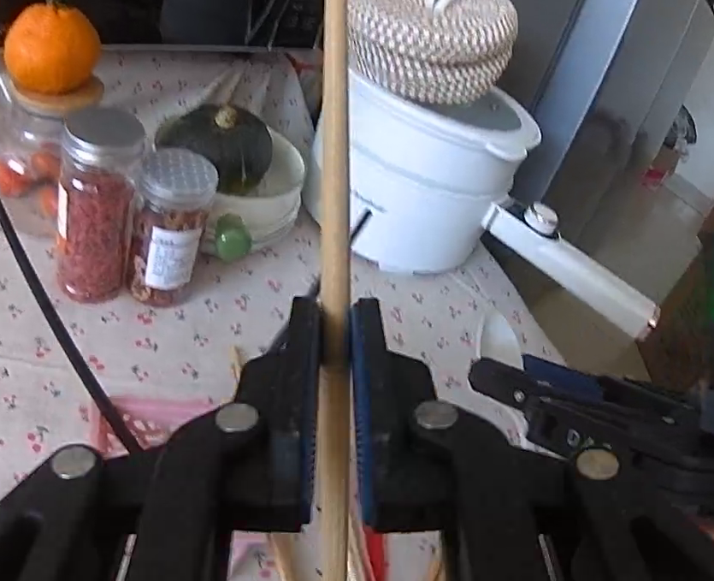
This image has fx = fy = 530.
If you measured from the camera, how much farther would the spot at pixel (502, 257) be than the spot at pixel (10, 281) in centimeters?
About 39 centimeters
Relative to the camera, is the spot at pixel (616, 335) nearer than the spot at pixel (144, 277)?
No
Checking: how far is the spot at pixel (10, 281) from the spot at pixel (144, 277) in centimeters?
About 12 centimeters
